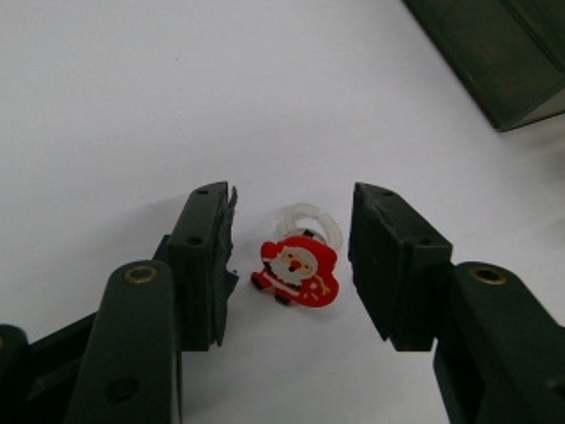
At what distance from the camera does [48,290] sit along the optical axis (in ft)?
0.314

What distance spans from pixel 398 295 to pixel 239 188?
0.220 ft

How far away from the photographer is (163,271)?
6.8 cm

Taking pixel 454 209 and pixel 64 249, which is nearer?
pixel 64 249

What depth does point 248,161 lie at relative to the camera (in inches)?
5.21

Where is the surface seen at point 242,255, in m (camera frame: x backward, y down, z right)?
(-0.117, 0.013, -0.012)

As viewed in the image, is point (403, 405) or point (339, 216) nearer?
point (403, 405)

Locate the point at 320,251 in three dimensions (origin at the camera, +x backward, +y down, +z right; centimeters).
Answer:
(-9.8, 1.0, 1.0)

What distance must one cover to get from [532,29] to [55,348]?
197 millimetres

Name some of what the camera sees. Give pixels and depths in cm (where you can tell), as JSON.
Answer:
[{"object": "small red Santa ring", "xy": [297, 269]}, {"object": "box", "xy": [527, 53], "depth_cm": 16.4}]

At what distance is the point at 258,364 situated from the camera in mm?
106

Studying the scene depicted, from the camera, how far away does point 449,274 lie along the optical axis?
73mm

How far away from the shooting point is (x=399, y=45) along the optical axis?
189 mm

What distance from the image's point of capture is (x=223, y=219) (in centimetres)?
9.0

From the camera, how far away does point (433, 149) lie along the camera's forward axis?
16.5 cm

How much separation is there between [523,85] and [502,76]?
10mm

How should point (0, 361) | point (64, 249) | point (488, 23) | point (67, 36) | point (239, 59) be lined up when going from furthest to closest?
1. point (488, 23)
2. point (239, 59)
3. point (67, 36)
4. point (64, 249)
5. point (0, 361)

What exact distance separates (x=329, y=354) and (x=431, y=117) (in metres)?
0.116
